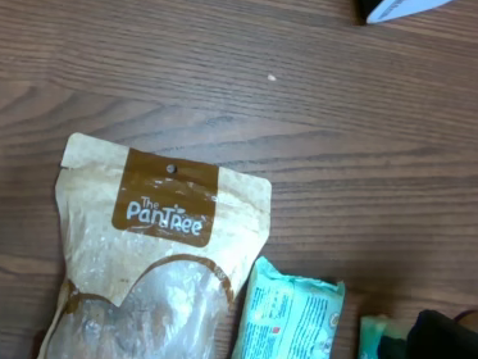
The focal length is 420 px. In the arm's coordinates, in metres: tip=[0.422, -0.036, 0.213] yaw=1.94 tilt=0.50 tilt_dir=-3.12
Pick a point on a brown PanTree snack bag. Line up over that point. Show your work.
Brown PanTree snack bag: pixel (167, 217)
Where the gripper would land: (134, 239)
Gap right in the picture ≈ 0.023 m
Gap up in the picture ≈ 0.015 m
Picture right, in the arm's axes = (cos(yaw), sin(yaw)) = (cos(1.94), sin(1.94)) = (-0.361, 0.933)
Picture up, in the arm's axes = (-sin(yaw), cos(yaw)) = (-0.933, -0.361)
Move = gap right * picture right + gap up * picture up = 0.023 * (-0.361, 0.933) + 0.015 * (-0.933, -0.361) = (-0.022, 0.016) m
Goal = tip + move = (0.422, -0.036) + (-0.022, 0.016) = (0.400, -0.020) m
Length of the move = sqrt((-0.022)^2 + 0.016^2) = 0.027 m
Lined up before the move (within 0.02 m)? 0.027 >= 0.02, so no
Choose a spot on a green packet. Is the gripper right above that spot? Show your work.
Green packet: pixel (281, 354)
Where the gripper would land: (134, 239)
Gap right in the picture ≈ 0.110 m
Gap up in the picture ≈ -0.088 m
Picture right, in the arm's axes = (cos(yaw), sin(yaw)) = (cos(1.94), sin(1.94)) = (-0.361, 0.933)
Picture up, in the arm's axes = (-sin(yaw), cos(yaw)) = (-0.933, -0.361)
Move = gap right * picture right + gap up * picture up = 0.110 * (-0.361, 0.933) + (-0.088) * (-0.933, -0.361) = (0.042, 0.134) m
Goal = tip + move = (0.422, -0.036) + (0.042, 0.134) = (0.464, 0.098) m
Length of the move = sqrt(0.042^2 + 0.134^2) = 0.140 m
Lined up (within 0.02 m)? 0.140 >= 0.02, so no
